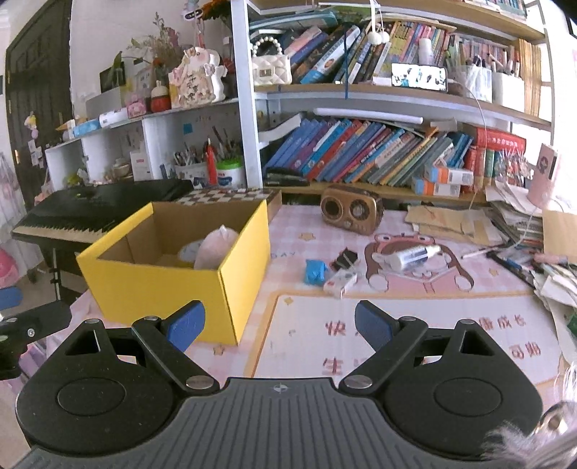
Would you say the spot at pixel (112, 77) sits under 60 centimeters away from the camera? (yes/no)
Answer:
no
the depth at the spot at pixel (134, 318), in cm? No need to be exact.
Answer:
34 centimeters
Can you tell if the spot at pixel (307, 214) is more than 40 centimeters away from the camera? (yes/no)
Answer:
yes
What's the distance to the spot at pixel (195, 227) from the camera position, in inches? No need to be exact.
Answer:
19 inches
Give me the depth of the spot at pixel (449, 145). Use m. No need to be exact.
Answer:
0.63 meters
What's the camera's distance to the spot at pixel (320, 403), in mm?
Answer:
49 millimeters
